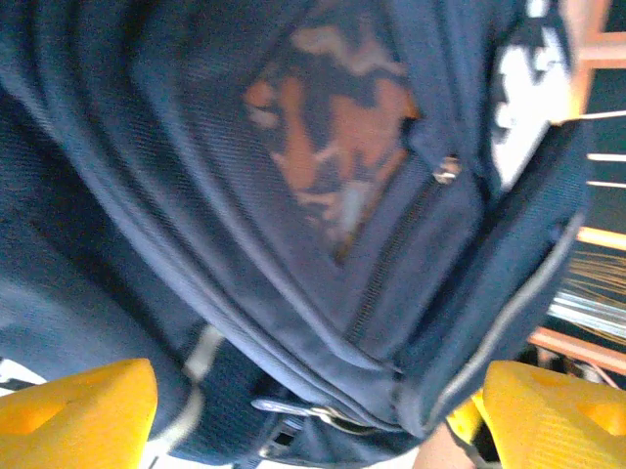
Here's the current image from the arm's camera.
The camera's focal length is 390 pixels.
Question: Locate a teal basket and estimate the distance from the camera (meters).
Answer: I can't tell, because I don't see any teal basket.

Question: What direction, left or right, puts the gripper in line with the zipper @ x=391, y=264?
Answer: Right, no doubt.

